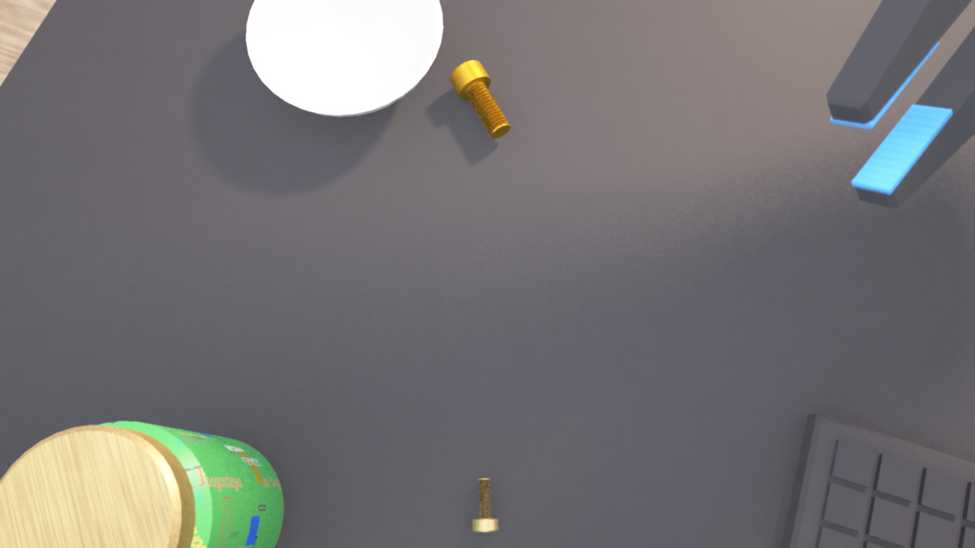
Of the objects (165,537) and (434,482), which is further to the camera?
(434,482)

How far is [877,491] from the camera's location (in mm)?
311

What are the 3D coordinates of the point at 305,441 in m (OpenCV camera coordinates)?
(-0.084, 0.078, 0.334)

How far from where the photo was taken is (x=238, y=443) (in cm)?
31.6

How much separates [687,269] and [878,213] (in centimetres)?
10.2

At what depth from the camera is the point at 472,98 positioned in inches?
14.57

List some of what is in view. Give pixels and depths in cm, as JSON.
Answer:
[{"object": "bowl", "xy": [343, 51], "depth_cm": 38.8}]

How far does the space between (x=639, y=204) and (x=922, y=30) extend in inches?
8.18

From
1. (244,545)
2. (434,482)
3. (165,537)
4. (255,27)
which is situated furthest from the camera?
(255,27)

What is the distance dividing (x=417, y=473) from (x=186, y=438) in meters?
0.110

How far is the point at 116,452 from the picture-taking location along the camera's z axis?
22.7 centimetres

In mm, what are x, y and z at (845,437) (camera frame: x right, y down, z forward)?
(158, 72, 318)

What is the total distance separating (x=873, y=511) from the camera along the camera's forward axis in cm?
30.6

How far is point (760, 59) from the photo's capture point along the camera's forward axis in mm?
388

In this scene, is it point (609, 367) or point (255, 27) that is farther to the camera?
point (255, 27)

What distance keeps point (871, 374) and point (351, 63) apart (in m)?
0.304

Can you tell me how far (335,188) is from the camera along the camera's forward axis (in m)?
0.370

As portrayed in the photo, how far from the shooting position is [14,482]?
224 millimetres
